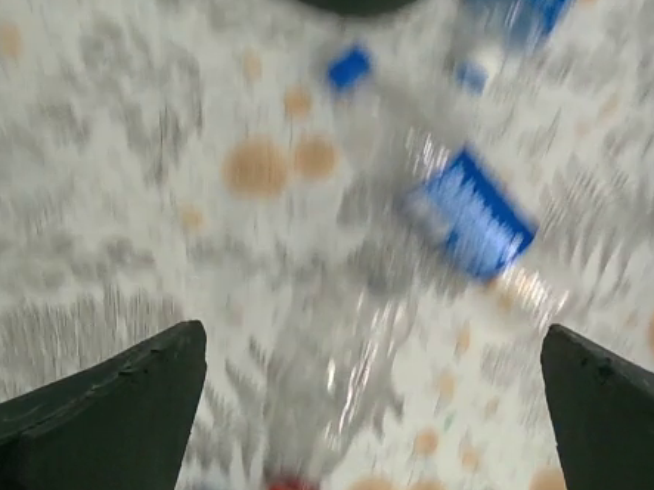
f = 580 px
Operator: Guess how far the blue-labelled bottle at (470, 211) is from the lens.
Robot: Roughly 35.7 cm.
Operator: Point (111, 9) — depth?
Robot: Roughly 36.4 cm.
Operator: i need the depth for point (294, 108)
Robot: About 39.0 cm from the camera.
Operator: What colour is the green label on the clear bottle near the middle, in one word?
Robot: Blue
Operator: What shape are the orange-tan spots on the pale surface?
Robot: The spots look roughly round.
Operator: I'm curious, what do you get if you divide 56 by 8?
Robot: It's 7.
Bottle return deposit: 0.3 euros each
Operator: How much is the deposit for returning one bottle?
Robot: The deposit is 0.3 euros per bottle.
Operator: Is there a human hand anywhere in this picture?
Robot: No, none in view.
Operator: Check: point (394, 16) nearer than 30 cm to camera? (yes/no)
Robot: No
